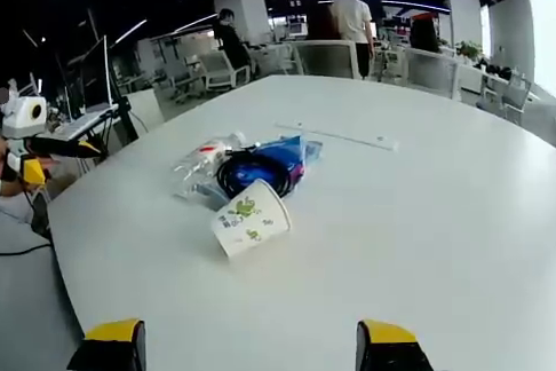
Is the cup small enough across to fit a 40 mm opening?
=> nope
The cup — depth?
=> Roughly 261 mm from the viewpoint.
